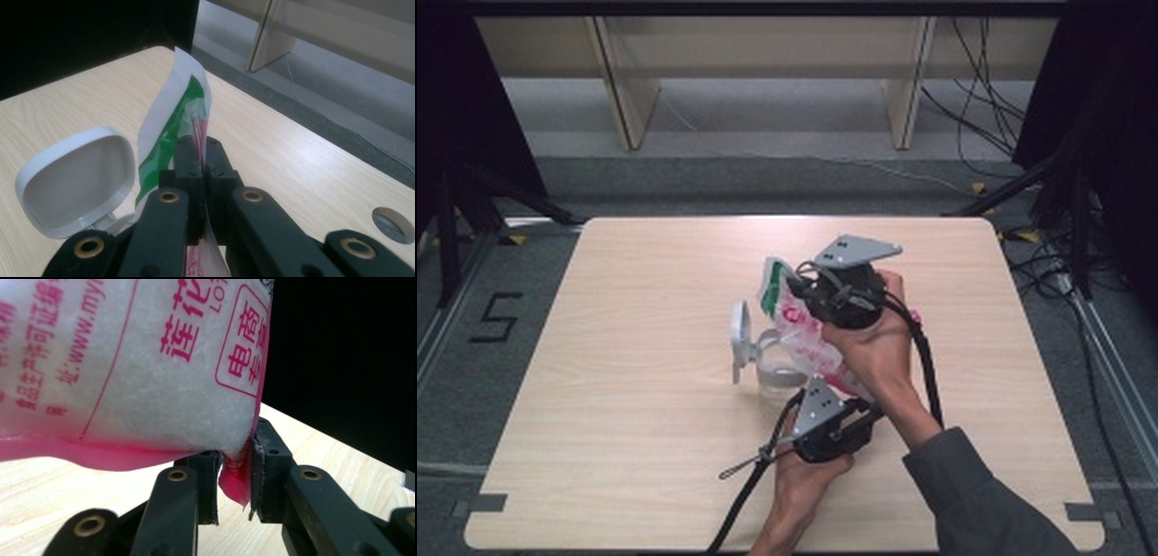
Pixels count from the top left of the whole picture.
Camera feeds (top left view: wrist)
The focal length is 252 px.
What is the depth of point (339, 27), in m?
1.352
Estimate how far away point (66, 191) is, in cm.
15.8
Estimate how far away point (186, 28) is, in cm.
132.3
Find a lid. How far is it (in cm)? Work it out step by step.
Location: (77, 180)
Edge pixels: (25, 213), (131, 149)
Size in the image = sqrt((131 - 25)^2 + (213 - 149)^2) = 124 px
Physical size ≈ 7.5 cm
Distance from the camera = focal length * physical size / size in the image = 252 * 7.5 / 124 = 15.2 cm
